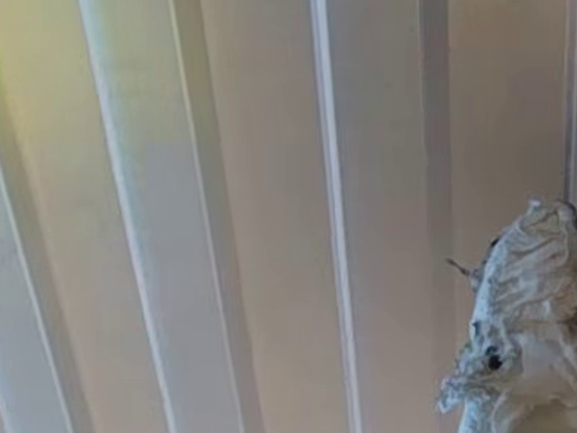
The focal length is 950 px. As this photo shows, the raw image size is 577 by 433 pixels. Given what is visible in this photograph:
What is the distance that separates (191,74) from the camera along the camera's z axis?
0.701 feet

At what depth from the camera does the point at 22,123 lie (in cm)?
23.3

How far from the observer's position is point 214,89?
0.699 feet

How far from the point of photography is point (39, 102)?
23.0 centimetres

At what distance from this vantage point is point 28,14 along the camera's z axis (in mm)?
221

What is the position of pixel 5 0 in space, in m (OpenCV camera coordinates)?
(-0.056, -0.044, 0.222)

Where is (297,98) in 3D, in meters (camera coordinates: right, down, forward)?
(0.003, -0.024, 0.208)

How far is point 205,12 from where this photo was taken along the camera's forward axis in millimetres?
207

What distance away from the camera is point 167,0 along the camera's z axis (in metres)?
0.209

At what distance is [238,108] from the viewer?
0.213 metres

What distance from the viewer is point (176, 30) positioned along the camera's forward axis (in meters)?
0.211
